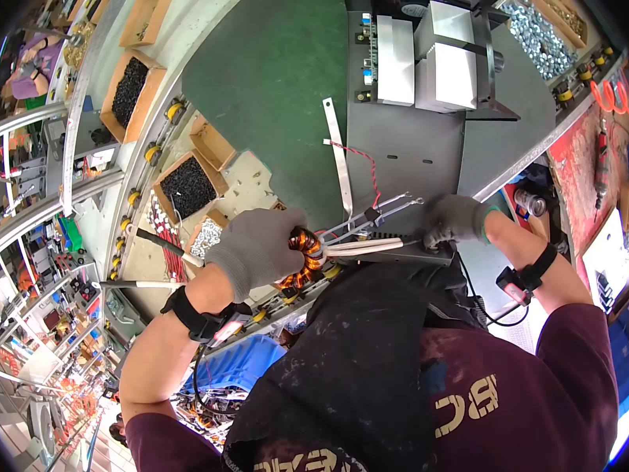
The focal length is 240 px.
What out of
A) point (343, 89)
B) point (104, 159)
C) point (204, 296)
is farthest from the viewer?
point (104, 159)

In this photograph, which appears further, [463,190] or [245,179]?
[245,179]

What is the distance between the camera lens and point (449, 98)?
198mm

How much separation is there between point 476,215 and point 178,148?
0.697 metres

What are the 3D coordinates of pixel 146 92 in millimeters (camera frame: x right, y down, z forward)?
(-396, -343, 392)

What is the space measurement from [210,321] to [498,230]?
371mm

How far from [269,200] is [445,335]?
1.588 ft

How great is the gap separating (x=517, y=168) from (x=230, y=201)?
2.188ft

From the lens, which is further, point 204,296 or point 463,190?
point 463,190

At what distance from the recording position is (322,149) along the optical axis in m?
0.409

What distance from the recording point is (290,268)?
0.860 ft

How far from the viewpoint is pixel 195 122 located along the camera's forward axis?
49.8cm

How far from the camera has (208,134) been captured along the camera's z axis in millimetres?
529

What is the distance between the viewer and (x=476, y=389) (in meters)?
0.117

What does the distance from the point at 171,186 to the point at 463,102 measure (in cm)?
70.5

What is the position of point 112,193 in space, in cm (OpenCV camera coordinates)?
(-70.0, -15.2, 61.2)

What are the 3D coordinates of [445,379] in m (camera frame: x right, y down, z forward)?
(0.096, 0.104, 0.134)

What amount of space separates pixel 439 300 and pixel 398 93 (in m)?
0.272

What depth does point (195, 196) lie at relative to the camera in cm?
60.9

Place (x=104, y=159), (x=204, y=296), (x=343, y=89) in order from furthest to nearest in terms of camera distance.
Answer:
(x=104, y=159) > (x=343, y=89) > (x=204, y=296)

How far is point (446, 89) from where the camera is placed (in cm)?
19.4

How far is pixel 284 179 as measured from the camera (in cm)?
45.2
